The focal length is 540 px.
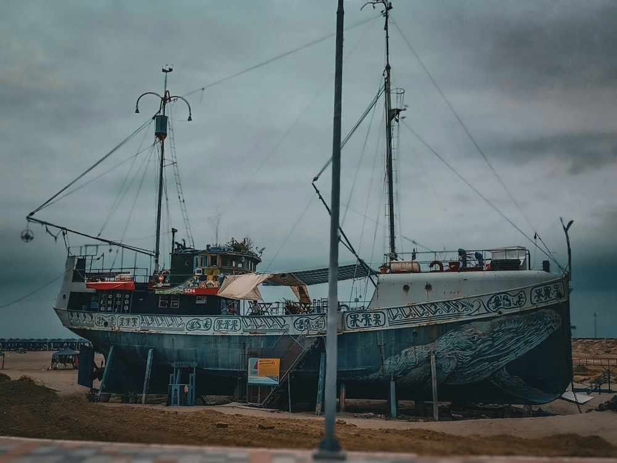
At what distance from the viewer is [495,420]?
19656mm

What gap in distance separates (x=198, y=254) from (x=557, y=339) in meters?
18.8

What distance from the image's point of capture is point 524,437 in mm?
14961

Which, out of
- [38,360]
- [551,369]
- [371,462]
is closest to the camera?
[371,462]

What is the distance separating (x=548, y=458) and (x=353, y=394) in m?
16.3

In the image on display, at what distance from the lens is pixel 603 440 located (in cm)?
1312

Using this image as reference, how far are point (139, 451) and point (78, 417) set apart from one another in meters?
8.88

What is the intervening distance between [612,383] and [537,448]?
3029 centimetres

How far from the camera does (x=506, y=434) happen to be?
628 inches

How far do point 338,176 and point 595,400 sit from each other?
74.4 feet

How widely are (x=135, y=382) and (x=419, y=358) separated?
15.9 m

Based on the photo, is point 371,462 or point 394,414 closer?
point 371,462

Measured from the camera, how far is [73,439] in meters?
13.2

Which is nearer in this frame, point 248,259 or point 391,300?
point 391,300

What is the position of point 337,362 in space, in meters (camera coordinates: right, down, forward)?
(1.33, 5.94, 24.66)

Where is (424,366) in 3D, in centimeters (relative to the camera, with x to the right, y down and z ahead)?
(498, 581, 2344)

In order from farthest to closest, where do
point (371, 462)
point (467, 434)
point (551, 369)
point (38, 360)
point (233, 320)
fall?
point (38, 360) > point (233, 320) > point (551, 369) > point (467, 434) > point (371, 462)

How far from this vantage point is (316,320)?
84.4 ft

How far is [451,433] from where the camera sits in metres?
17.3

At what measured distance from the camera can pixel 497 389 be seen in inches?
912

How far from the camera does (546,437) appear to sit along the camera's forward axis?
14352 millimetres

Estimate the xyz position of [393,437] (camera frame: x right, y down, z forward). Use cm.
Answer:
(221, 537, 1416)

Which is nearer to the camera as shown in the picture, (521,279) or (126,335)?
(521,279)
